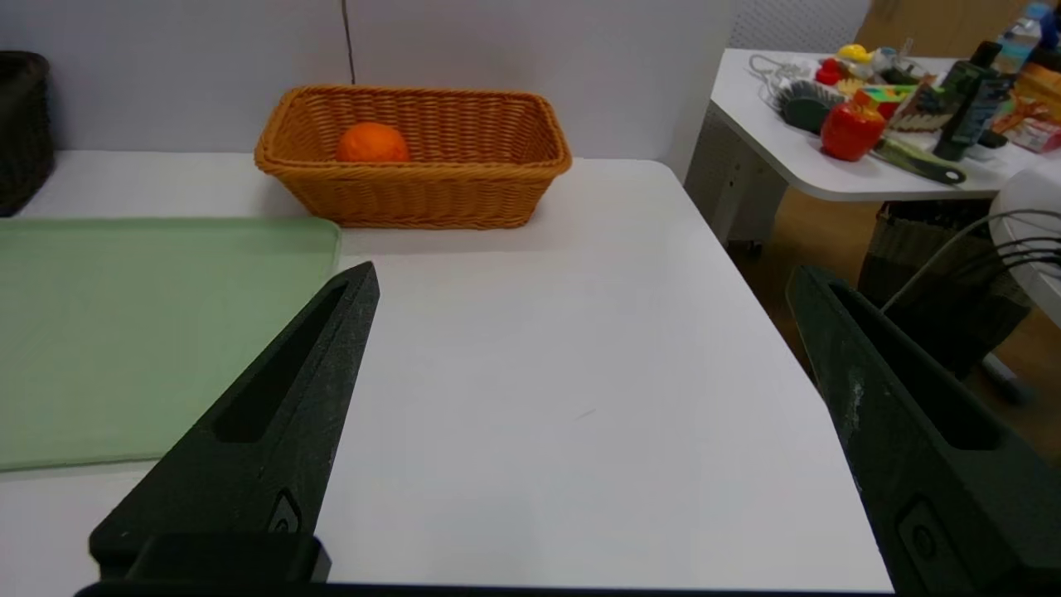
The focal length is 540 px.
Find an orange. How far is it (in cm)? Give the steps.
Location: (374, 142)
Opposite edges: (339, 141), (404, 141)
Size in the image = 404 - 339 = 65 px
Real size ≈ 6.2 cm
Depth = focal length × real size / size in the image = 540 × 6.2 / 65 = 51.5 cm
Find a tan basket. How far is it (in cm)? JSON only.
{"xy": [484, 138], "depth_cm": 64.4}
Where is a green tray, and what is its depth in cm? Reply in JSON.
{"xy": [149, 303], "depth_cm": 43.8}
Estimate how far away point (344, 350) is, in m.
0.099
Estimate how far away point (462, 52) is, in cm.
60.8
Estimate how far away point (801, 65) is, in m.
1.103
